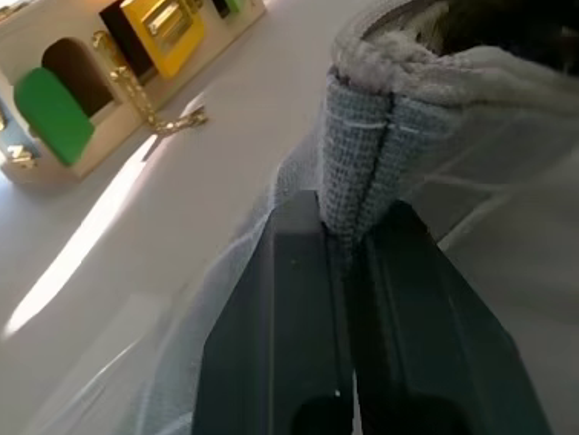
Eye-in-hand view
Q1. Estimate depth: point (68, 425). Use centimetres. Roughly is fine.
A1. Roughly 26 centimetres from the viewpoint.

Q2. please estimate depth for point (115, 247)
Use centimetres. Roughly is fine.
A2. Depth: 36 centimetres.

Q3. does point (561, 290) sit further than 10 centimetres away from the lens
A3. Yes

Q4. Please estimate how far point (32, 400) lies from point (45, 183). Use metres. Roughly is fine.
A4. Just about 0.27 metres.

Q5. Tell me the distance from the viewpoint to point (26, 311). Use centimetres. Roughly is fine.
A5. It's about 35 centimetres away.

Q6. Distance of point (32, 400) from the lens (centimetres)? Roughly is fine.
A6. Depth: 28 centimetres.

